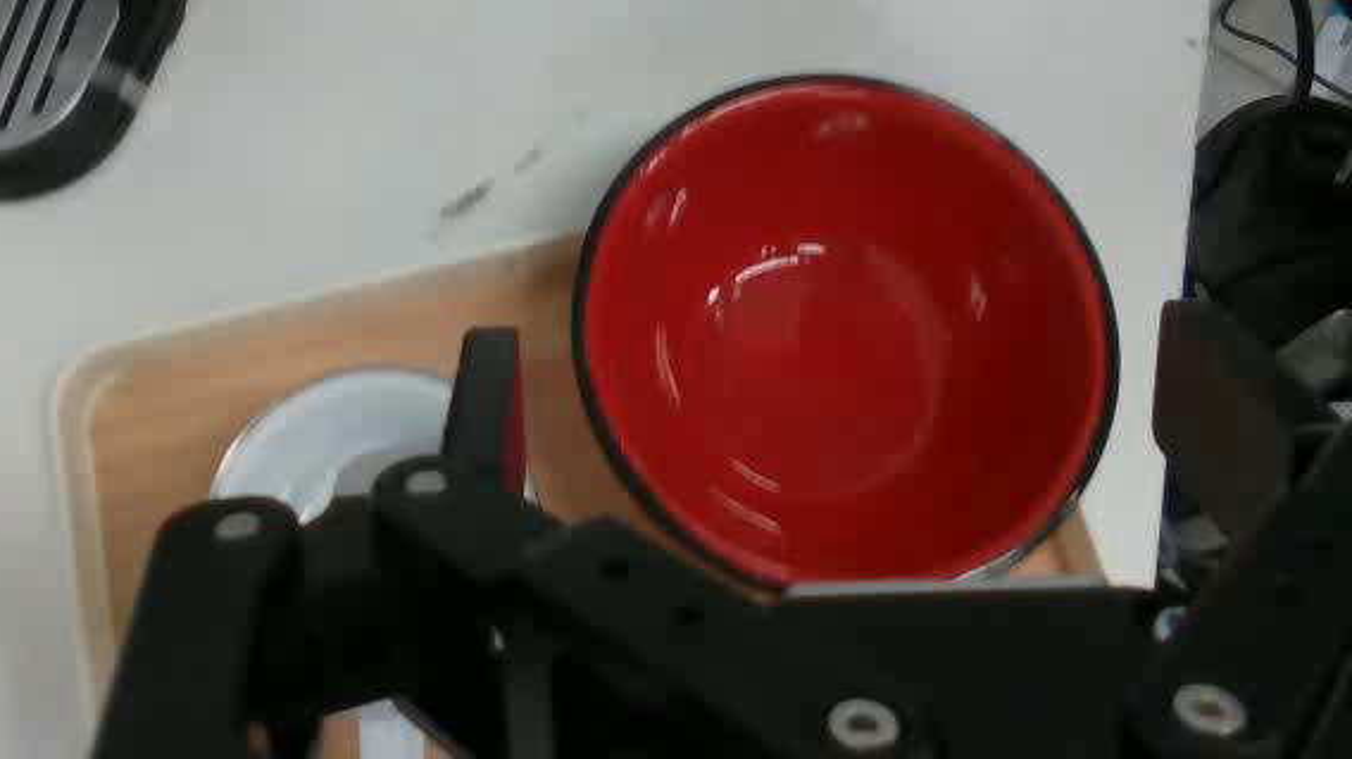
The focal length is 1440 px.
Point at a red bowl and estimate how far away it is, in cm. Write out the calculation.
Pixel: (846, 341)
Endpoints: (574, 340), (1111, 317)
Size in pixels = sqrt((1111 - 574)**2 + (340 - 317)**2) = 537 px
True size ~ 15.5 cm
Distance from the camera = focal length * true size / size in pixels = 1440 * 15.5 / 537 = 41.6 cm
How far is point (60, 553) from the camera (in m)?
0.445
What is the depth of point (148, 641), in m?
0.112
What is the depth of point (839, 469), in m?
0.440
